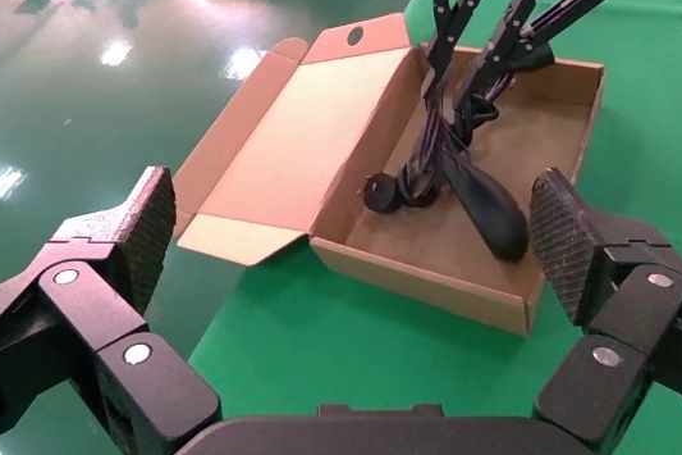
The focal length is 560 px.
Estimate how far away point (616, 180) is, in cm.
47.2
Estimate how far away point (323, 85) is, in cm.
63.5
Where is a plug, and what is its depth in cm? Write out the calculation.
Location: (378, 190)
Edges: (374, 174), (387, 213)
Apparent size = √((387 − 374)² + (213 − 174)²) = 41 px
True size ≈ 3.7 cm
Depth = focal length × true size / apparent size = 560 × 3.7 / 41 = 50.5 cm
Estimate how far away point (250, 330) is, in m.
0.493
